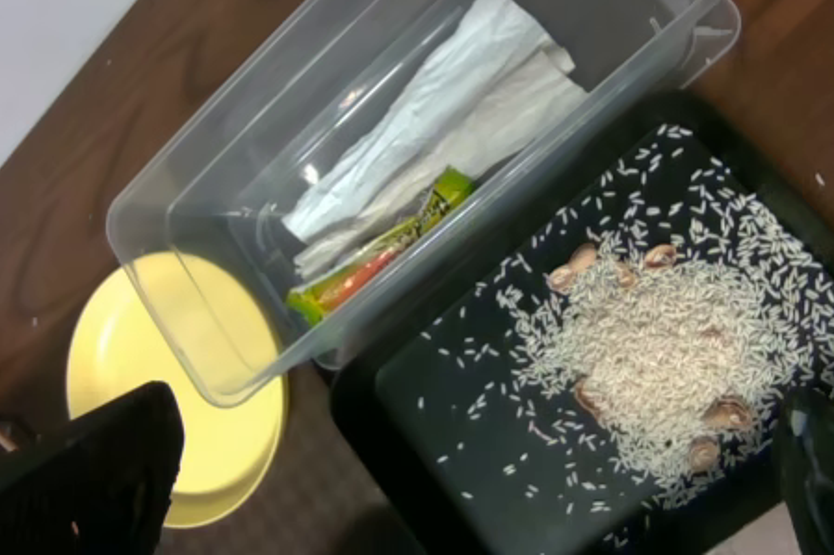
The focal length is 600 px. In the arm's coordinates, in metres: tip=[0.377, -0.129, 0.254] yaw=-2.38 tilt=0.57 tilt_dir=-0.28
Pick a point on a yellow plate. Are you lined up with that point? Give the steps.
Yellow plate: at (123, 357)
Spot straight below the gripper: (614, 307)
Offset right in the image ~ -0.356 m
Offset up in the image ~ -0.050 m
Image right, in the arm's axes = (cos(yaw), sin(yaw)) = (cos(-2.38), sin(-2.38)) = (-0.724, -0.690)
Image up, in the arm's axes = (-sin(yaw), cos(yaw)) = (0.690, -0.724)
Move = offset right * image right + offset up * image up = -0.356 * (-0.724, -0.690) + (-0.050) * (0.690, -0.724) = (0.223, 0.282) m
Target = tip + move = (0.377, -0.129) + (0.223, 0.282) = (0.600, 0.153) m
Length of the move = sqrt(0.223**2 + 0.282**2) = 0.360 m
Lined up (within 0.02 m)? 0.360 >= 0.02, so no
